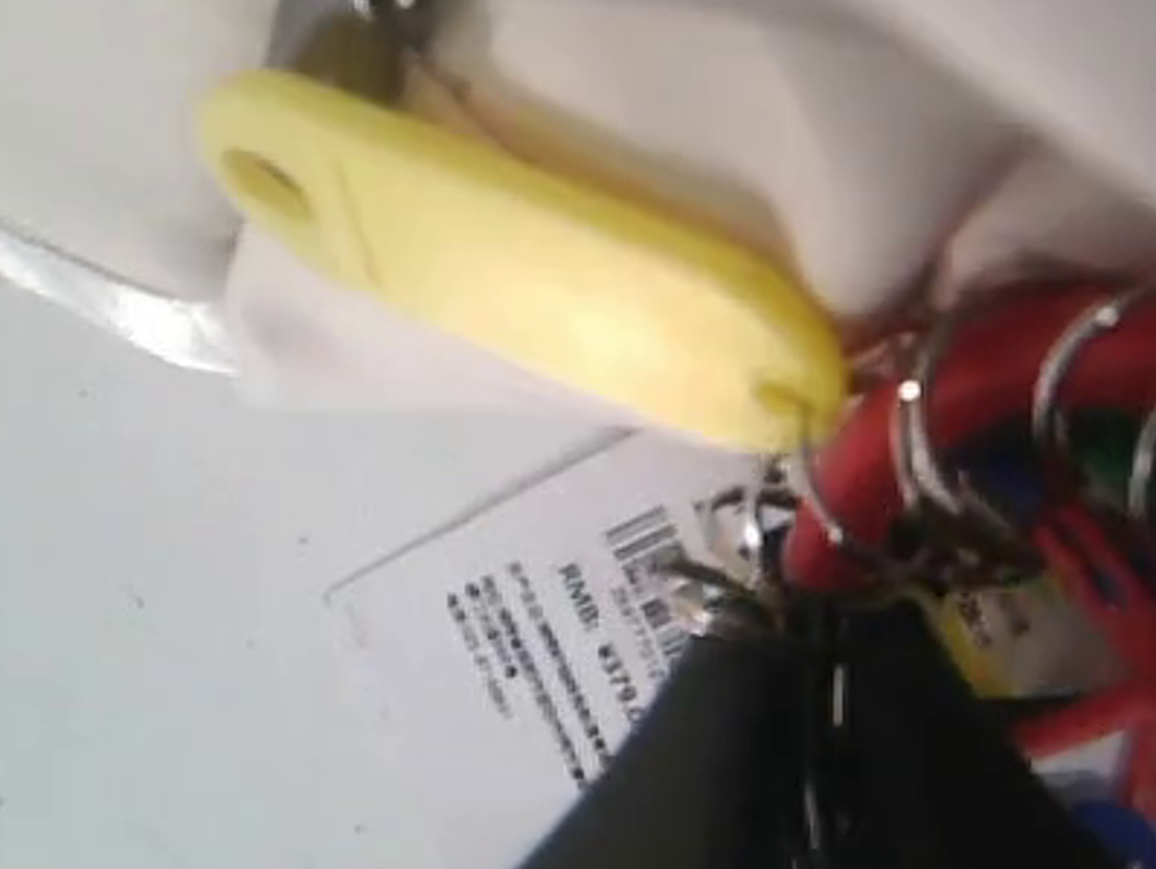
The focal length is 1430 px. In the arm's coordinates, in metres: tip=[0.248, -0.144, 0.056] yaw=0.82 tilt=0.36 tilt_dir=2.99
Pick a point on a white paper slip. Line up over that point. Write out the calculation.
White paper slip: pixel (532, 614)
Spot straight below the gripper: (812, 699)
Gap right in the picture ≈ -0.042 m
Gap up in the picture ≈ -0.006 m, after correcting for the viewing angle (in raw pixels, the point is above the landing spot)
Picture right, in the arm's axes = (cos(yaw), sin(yaw)) = (cos(0.82), sin(0.82)) = (0.682, 0.731)
Picture up, in the arm's axes = (-sin(yaw), cos(yaw)) = (-0.731, 0.682)
Move = gap right × picture right + gap up × picture up = -0.042 × (0.682, 0.731) + (-0.006) × (-0.731, 0.682) = (-0.024, -0.035) m
Target = tip + move = (0.248, -0.144) + (-0.024, -0.035) = (0.224, -0.179) m
Distance to move = √((-0.024)² + (-0.035)²) = 0.042 m
Lined up to begin with (within 0.02 m)? 0.042 ≥ 0.02, so no
